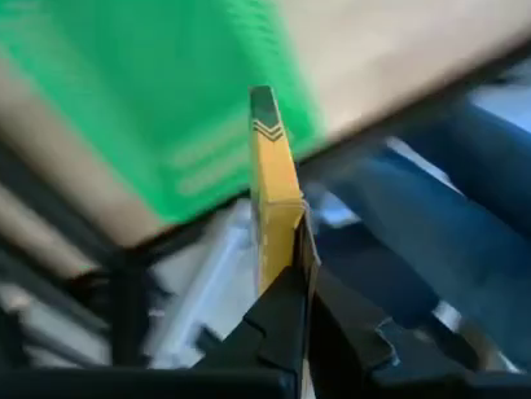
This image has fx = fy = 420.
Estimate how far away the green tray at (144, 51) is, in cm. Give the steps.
Physical size ≈ 13.6 cm
Edge pixels: (63, 113), (267, 0)
Size in pixels = √((267 - 63)² + (113 - 0)²) = 233 px
Depth = focal length × physical size / size in pixels = 420 × 13.6 / 233 = 24.5 cm
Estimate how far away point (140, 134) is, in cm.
27.0
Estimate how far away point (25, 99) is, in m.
0.245
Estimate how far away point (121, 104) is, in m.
0.256
